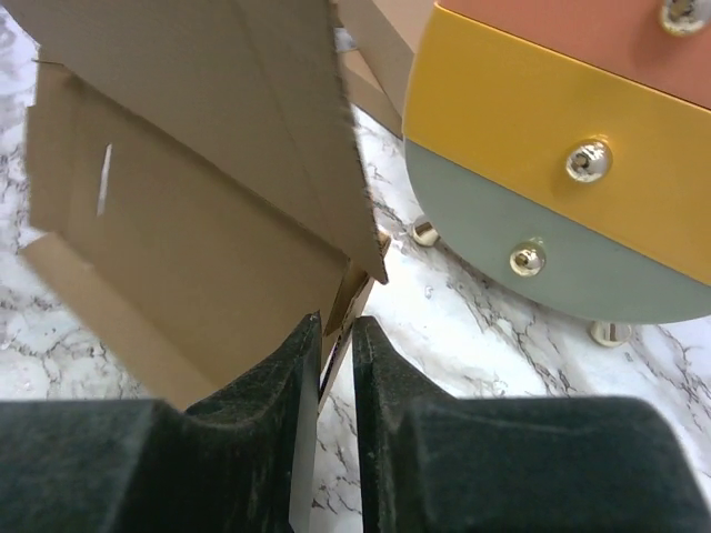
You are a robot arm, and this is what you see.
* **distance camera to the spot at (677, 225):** 22.4cm.
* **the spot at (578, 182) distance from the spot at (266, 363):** 21.0cm.
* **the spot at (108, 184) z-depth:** 24.5cm.
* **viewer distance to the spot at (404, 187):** 40.9cm.
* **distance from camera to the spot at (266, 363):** 10.0cm.
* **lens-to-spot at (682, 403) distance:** 29.6cm.
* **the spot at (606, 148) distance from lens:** 21.6cm.
